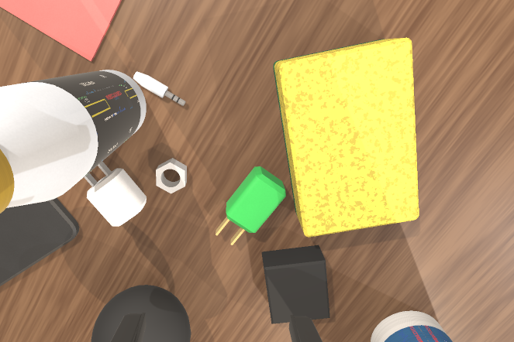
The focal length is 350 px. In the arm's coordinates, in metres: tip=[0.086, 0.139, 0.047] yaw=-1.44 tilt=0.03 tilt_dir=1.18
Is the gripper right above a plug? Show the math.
Plug: at (253, 202)
Going straight down, the gripper lands at: (225, 161)
Error right in the image ≈ 0.019 m
Error up in the image ≈ -0.020 m
Image right, in the arm's axes = (cos(yaw), sin(yaw)) = (cos(-1.44), sin(-1.44)) = (0.130, -0.991)
Image up, in the arm's axes = (-sin(yaw), cos(yaw)) = (0.991, 0.130)
Move = error right · image right + error up · image up = 0.019 · (0.130, -0.991) + (-0.020) · (0.991, 0.130) = (-0.017, -0.021) m
Target = tip + move = (0.086, 0.139) + (-0.017, -0.021) = (0.069, 0.118) m
Length of the move = √((-0.017)² + (-0.021)²) = 0.027 m
Lined up (within 0.02 m)? 0.027 ≥ 0.02, so no
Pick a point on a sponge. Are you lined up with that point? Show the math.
Sponge: at (350, 135)
Going straight down, the gripper lands at: (225, 161)
Error right in the image ≈ 0.070 m
Error up in the image ≈ 0.028 m
Image right, in the arm's axes = (cos(yaw), sin(yaw)) = (cos(-1.44), sin(-1.44)) = (0.130, -0.991)
Image up, in the arm's axes = (-sin(yaw), cos(yaw)) = (0.991, 0.130)
Move = error right · image right + error up · image up = 0.070 · (0.130, -0.991) + 0.028 · (0.991, 0.130) = (0.037, -0.066) m
Target = tip + move = (0.086, 0.139) + (0.037, -0.066) = (0.123, 0.073) m
Length of the move = √(0.037² + (-0.066)²) = 0.076 m
Lined up (within 0.02 m)? 0.076 ≥ 0.02, so no
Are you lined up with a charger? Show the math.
Charger: at (115, 196)
Going straight down, the gripper lands at: (225, 161)
Error right in the image ≈ -0.069 m
Error up in the image ≈ -0.016 m
Image right, in the arm's axes = (cos(yaw), sin(yaw)) = (cos(-1.44), sin(-1.44)) = (0.130, -0.991)
Image up, in the arm's axes = (-sin(yaw), cos(yaw)) = (0.991, 0.130)
Move = error right · image right + error up · image up = -0.069 · (0.130, -0.991) + (-0.016) · (0.991, 0.130) = (-0.025, 0.066) m
Target = tip + move = (0.086, 0.139) + (-0.025, 0.066) = (0.061, 0.205) m
Length of the move = √((-0.025)² + 0.066²) = 0.071 m
Lined up (within 0.02 m)? 0.071 ≥ 0.02, so no
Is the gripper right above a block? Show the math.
Block: at (296, 283)
Going straight down, the gripper lands at: (225, 161)
Error right in the image ≈ 0.050 m
Error up in the image ≈ -0.079 m
Image right, in the arm's axes = (cos(yaw), sin(yaw)) = (cos(-1.44), sin(-1.44)) = (0.130, -0.991)
Image up, in the arm's axes = (-sin(yaw), cos(yaw)) = (0.991, 0.130)
Move = error right · image right + error up · image up = 0.050 · (0.130, -0.991) + (-0.079) · (0.991, 0.130) = (-0.072, -0.060) m
Target = tip + move = (0.086, 0.139) + (-0.072, -0.060) = (0.014, 0.079) m
Length of the move = √((-0.072)² + (-0.060)²) = 0.094 m
Lined up (within 0.02 m)? 0.094 ≥ 0.02, so no
